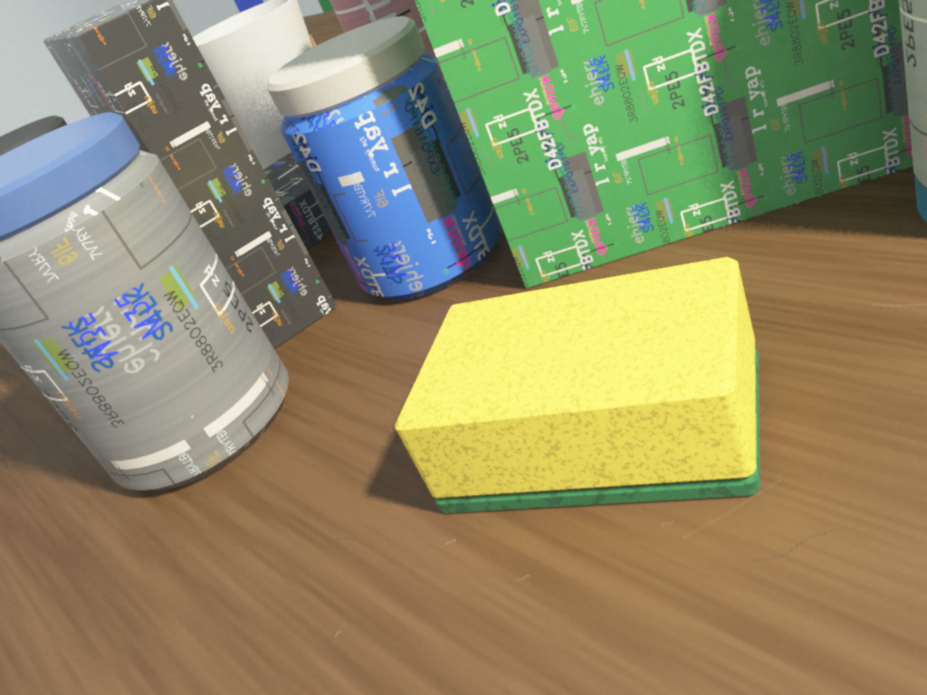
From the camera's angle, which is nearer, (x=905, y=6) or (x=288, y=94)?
(x=905, y=6)

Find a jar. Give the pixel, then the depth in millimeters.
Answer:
(128,309), 287 millimeters

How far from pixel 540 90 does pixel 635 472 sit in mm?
154

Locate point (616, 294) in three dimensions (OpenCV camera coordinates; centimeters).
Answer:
(4.7, -1.6, 25.3)

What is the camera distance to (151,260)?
11.41 inches

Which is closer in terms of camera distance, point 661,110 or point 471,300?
point 661,110

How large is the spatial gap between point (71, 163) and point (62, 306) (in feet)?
0.16

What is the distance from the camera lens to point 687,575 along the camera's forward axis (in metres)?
0.21

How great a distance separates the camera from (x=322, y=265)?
459 millimetres

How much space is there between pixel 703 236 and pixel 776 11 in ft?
0.29

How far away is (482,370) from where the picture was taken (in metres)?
0.25

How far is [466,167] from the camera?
36.9 cm

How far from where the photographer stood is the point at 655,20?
0.962 feet

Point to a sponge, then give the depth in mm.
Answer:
[591, 395], 218 mm

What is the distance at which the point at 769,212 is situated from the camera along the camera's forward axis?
334mm

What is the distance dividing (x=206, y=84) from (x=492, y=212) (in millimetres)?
137

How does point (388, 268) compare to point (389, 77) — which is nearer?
point (389, 77)

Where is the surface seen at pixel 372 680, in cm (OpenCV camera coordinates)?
(-2.4, 8.8, 21.9)

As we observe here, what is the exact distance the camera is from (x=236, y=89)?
1.789ft
